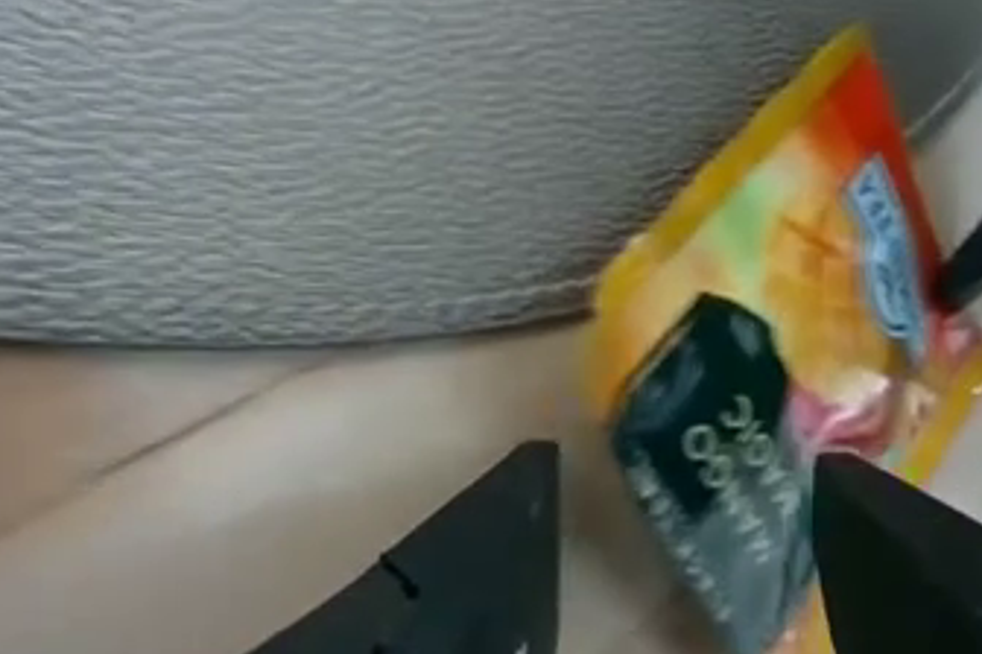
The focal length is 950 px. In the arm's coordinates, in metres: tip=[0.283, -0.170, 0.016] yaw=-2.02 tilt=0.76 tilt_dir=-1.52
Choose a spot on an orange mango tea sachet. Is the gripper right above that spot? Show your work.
Orange mango tea sachet: pixel (793, 345)
Going straight down, the gripper lands at: (671, 483)
Offset right in the picture ≈ 0.022 m
Offset up in the picture ≈ 0.016 m
Picture right, in the arm's axes = (cos(yaw), sin(yaw)) = (cos(-2.02), sin(-2.02)) = (-0.434, -0.901)
Picture up, in the arm's axes = (-sin(yaw), cos(yaw)) = (0.901, -0.434)
Move = offset right × picture right + offset up × picture up = 0.022 × (-0.434, -0.901) + 0.016 × (0.901, -0.434) = (0.005, -0.027) m
Goal = tip + move = (0.283, -0.170) + (0.005, -0.027) = (0.288, -0.197) m
Distance to move = √(0.005² + (-0.027)²) = 0.027 m
Lined up (within 0.02 m)? 0.027 ≥ 0.02, so no
